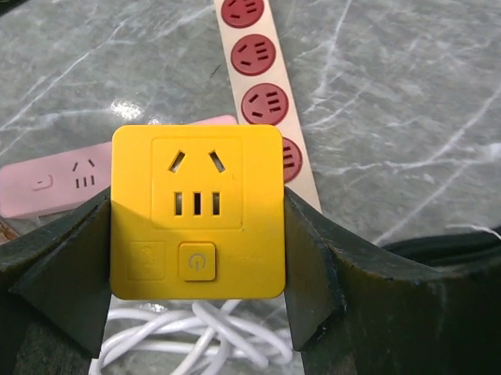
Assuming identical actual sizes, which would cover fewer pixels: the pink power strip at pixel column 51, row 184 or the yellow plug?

The pink power strip.

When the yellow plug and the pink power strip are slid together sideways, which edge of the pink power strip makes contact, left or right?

Right.

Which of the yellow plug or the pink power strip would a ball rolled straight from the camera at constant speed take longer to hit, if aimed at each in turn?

The pink power strip.

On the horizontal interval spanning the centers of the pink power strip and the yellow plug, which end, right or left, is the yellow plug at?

Right.

